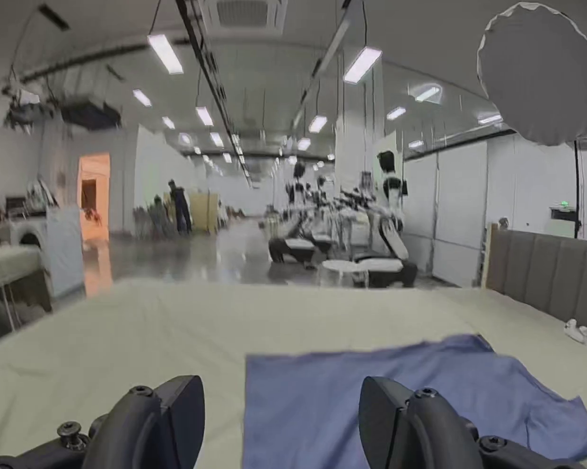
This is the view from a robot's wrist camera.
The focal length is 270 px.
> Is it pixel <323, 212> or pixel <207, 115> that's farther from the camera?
pixel <207, 115>
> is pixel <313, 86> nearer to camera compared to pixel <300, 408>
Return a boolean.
false
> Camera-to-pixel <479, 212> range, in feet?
approximately 8.6 ft
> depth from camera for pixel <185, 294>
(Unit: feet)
approximately 3.2 ft
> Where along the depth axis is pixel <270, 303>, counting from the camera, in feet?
approximately 3.1 ft
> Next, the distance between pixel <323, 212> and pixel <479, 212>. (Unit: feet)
approximately 10.3 ft
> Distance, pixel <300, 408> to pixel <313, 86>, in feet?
approximately 25.8 ft
